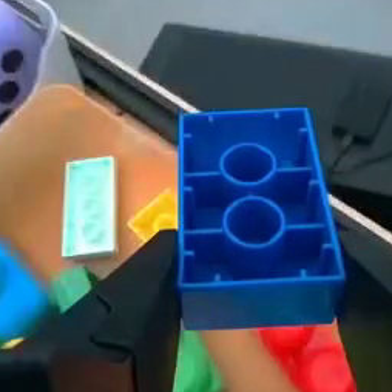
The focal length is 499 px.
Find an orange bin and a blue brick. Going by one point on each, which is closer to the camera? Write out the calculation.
Orange bin: pixel (46, 117), depth ≈ 29.7 cm
Blue brick: pixel (255, 218), depth ≈ 10.1 cm
Comparison: 10.1 < 29.7
Answer: blue brick
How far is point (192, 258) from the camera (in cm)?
9.5
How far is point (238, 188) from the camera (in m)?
0.103
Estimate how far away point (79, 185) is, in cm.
31.3
